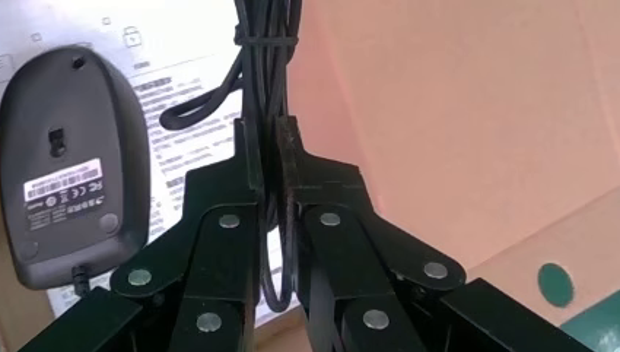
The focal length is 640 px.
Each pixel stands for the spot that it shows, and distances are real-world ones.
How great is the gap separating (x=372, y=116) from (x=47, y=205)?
0.162m

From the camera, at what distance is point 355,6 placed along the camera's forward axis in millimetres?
321

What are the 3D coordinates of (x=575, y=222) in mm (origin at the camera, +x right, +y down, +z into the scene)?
(153, 26, 396)

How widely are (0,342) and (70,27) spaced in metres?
0.145

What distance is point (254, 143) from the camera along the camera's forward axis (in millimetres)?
141

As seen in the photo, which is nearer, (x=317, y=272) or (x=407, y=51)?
(x=317, y=272)

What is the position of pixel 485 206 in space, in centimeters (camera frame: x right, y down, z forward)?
(9.2, 1.6, 35.8)

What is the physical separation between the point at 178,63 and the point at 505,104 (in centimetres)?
18.3

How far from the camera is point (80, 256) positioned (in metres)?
0.245

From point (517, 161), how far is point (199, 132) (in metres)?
0.179

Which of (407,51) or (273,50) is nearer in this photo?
(273,50)

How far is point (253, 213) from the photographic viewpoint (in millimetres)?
119

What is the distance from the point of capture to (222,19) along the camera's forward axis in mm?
330

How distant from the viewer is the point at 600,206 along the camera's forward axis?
40.9 centimetres

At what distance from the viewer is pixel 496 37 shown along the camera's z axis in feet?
1.206

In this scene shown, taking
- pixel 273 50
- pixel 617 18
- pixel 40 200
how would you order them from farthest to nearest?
pixel 617 18 → pixel 40 200 → pixel 273 50

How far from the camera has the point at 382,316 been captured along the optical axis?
0.306 feet

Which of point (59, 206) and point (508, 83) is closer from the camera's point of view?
point (59, 206)

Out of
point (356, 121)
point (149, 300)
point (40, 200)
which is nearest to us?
point (149, 300)

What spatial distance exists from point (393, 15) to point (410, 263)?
24.5 centimetres

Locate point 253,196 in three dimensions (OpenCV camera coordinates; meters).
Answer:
(-0.012, 0.004, 0.126)

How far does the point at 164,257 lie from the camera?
0.348ft

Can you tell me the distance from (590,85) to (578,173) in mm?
56
